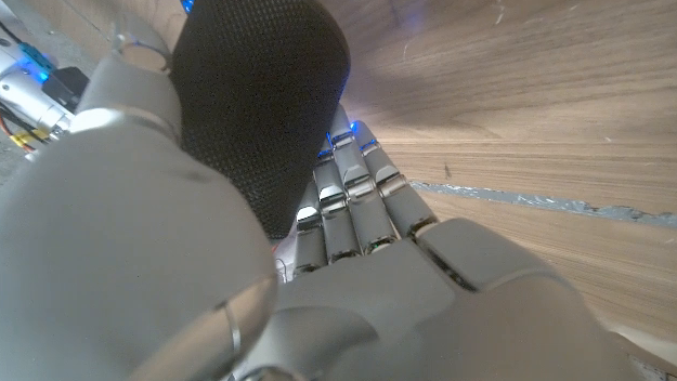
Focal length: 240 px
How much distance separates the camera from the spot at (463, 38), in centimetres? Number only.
15.2
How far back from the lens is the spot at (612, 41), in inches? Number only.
4.7
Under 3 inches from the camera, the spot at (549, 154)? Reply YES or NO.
NO
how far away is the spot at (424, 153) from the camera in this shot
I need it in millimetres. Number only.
253
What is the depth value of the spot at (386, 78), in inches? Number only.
8.0
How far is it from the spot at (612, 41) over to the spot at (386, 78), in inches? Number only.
5.0
